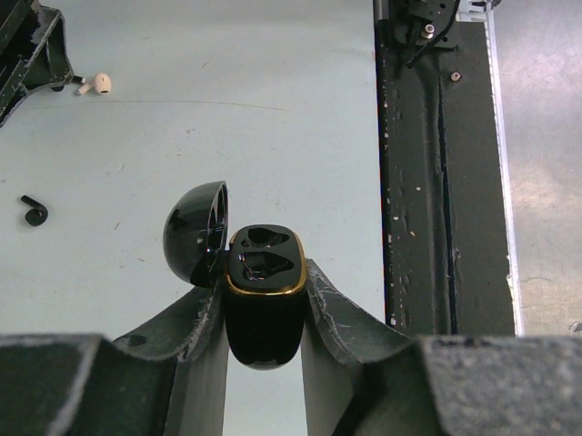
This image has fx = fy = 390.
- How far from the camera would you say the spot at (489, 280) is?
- 0.376 meters.
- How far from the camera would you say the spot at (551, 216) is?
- 0.401 meters.
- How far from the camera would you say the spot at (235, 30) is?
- 0.392 meters.
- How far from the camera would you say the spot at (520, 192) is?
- 0.401 meters.
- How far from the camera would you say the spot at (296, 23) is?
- 0.404 meters.
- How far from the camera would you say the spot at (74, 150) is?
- 0.345 meters.
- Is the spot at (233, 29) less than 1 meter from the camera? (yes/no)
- Yes.
